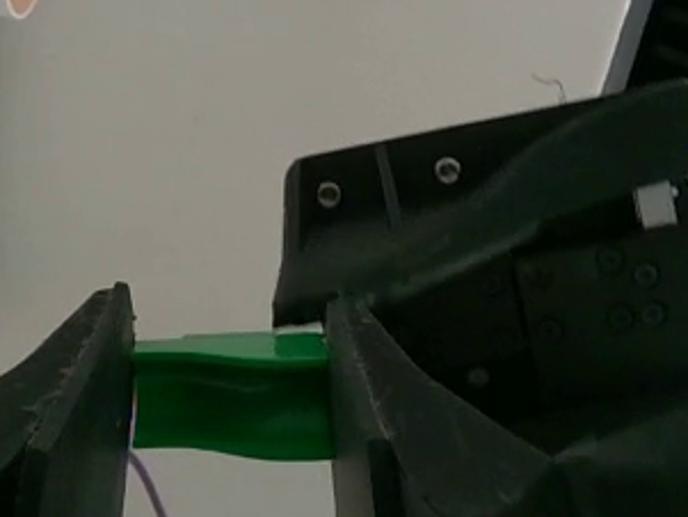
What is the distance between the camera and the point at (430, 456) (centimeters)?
About 8.1 cm
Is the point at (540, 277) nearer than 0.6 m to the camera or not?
Yes
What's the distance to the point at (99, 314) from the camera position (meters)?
About 0.128 m
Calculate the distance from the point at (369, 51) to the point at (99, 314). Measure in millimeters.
About 684 mm
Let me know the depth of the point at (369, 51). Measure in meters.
About 0.783 m
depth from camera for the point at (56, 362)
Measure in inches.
About 4.2 in
